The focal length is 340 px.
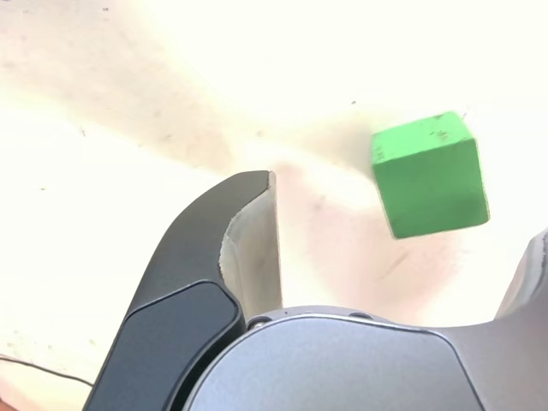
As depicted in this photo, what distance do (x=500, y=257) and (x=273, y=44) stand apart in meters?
0.172

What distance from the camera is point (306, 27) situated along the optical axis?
6.17 inches

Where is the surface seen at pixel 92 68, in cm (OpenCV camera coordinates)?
(-10.6, -8.2, 19.7)

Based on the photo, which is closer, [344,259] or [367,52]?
[367,52]

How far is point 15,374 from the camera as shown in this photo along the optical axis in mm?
487

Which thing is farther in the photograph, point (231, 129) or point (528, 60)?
point (231, 129)

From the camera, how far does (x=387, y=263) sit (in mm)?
212

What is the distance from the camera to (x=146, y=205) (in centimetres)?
24.3

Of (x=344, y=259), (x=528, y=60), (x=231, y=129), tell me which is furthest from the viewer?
(x=344, y=259)

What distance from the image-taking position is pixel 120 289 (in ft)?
0.998

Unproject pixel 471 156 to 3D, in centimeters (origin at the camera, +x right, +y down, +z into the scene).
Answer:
(7.7, -1.9, 12.7)

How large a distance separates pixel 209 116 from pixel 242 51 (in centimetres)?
4.2

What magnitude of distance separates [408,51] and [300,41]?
5.0cm

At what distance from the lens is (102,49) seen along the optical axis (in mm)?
189

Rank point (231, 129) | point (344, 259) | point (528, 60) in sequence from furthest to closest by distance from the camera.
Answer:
point (344, 259) > point (231, 129) > point (528, 60)

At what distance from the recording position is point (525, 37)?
0.451ft

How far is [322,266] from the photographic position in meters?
0.227

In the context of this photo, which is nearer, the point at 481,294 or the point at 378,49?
the point at 378,49

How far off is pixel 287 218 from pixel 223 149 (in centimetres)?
5.9

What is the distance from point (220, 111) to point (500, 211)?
0.530 ft

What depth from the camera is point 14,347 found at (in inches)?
17.23

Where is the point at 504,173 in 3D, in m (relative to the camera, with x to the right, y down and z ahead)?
(0.117, -0.016, 0.166)

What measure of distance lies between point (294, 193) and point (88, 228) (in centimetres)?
17.9
